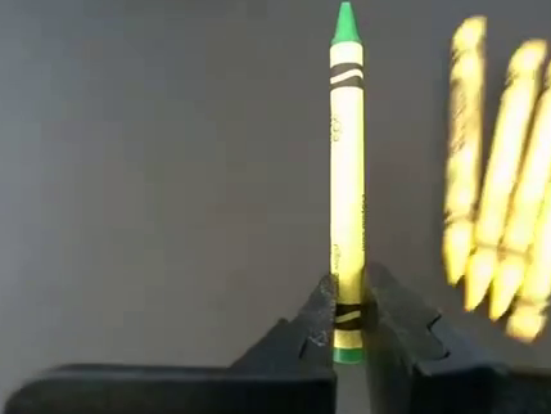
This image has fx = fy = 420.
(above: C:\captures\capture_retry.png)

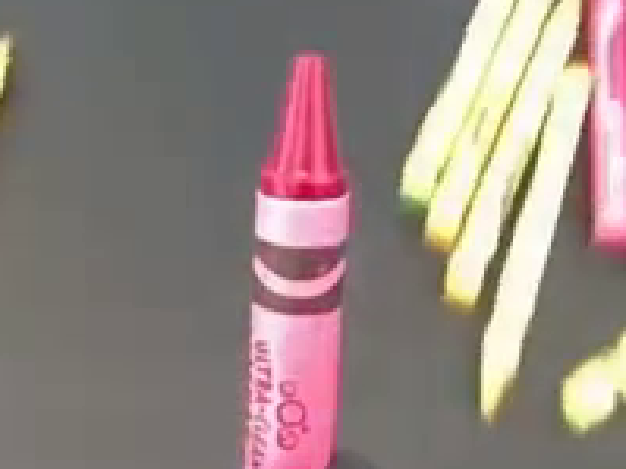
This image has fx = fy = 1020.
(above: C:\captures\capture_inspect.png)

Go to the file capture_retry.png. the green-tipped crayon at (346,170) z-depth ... 4.2 inches.
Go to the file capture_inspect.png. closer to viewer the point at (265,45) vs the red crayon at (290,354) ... The red crayon at (290,354).
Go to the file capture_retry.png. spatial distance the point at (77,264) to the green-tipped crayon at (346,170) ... 5.8 inches.
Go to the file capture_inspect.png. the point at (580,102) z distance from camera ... 11.3 inches.
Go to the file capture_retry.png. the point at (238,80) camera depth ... 7.3 inches.
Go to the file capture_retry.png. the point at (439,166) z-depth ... 6.0 inches.
